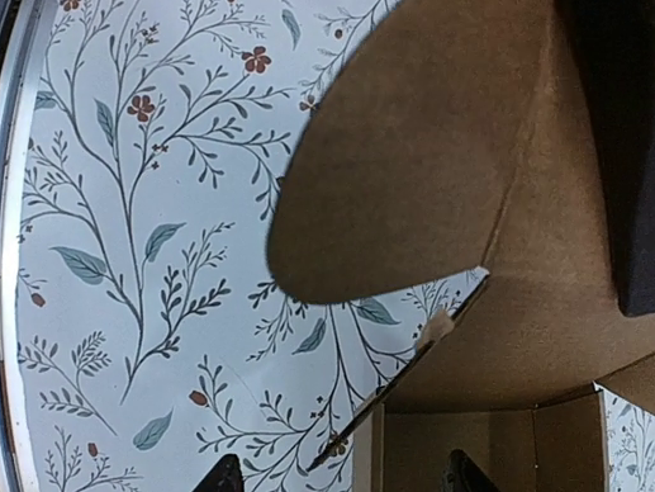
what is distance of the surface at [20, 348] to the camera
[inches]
Approximately 7.5 inches.
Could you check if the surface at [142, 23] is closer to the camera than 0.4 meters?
Yes
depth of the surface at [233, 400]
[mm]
It's 232 millimeters away.
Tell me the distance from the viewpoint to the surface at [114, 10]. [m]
Maybe 0.219 meters.
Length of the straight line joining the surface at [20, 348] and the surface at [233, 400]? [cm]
Estimated: 12.5 centimeters.
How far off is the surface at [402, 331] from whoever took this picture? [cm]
Around 27.5 centimeters.
